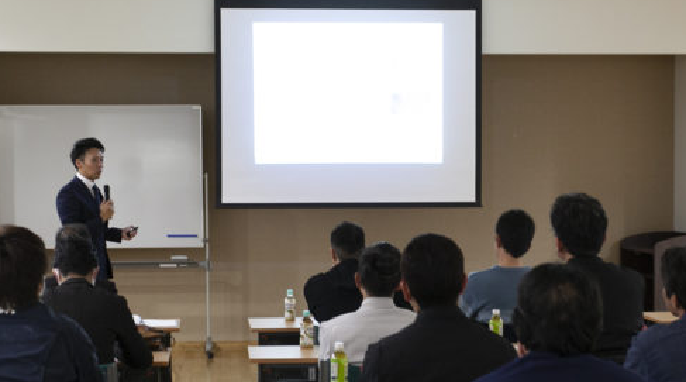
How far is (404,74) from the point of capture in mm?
7959

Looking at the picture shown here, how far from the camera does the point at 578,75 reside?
881 centimetres

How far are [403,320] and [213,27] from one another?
4.67 m

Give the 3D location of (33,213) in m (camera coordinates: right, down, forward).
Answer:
(-2.62, 0.19, 8.01)

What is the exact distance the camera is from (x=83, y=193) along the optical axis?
230 inches

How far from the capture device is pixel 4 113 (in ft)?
26.2

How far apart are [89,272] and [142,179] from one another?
13.7 feet

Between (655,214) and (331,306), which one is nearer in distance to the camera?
(331,306)

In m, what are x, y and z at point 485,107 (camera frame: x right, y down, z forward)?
(1.30, -0.76, 8.72)

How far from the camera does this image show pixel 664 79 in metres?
8.90

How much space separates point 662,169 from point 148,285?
488 cm

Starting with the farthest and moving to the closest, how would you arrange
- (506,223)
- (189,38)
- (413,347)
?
(189,38)
(506,223)
(413,347)

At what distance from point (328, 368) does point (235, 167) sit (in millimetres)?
4314

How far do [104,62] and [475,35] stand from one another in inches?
128

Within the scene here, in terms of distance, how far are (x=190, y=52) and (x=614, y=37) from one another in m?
3.59

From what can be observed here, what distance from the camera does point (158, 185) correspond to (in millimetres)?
8153

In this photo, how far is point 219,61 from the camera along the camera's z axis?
7.70 meters

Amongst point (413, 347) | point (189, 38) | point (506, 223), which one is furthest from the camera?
point (189, 38)

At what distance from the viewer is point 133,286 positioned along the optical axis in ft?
27.8

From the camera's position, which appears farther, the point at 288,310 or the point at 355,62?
the point at 355,62

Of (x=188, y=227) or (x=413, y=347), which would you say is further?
(x=188, y=227)

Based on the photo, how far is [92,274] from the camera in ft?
13.4

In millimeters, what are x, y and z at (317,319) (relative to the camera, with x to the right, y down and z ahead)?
(-134, 676, 4988)
